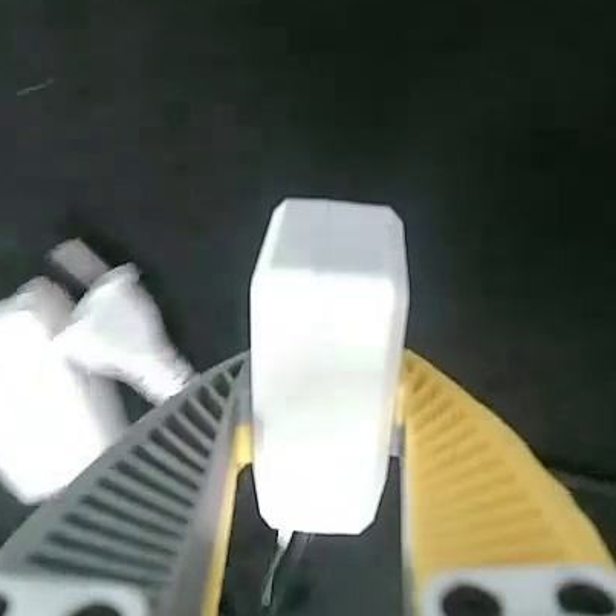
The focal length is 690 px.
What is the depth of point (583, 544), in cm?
8.3
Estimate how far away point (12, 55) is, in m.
0.166
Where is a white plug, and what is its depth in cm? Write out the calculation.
Position in the image: (115, 338)
Opposite edges: (61, 351), (152, 300)
Size in pixels = √((152 - 61)² + (351 - 300)²) = 104 px
Physical size ≈ 2.6 cm
Distance = focal length × physical size / size in pixels = 690 × 2.6 / 104 = 17.2 cm
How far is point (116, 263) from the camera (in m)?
0.185
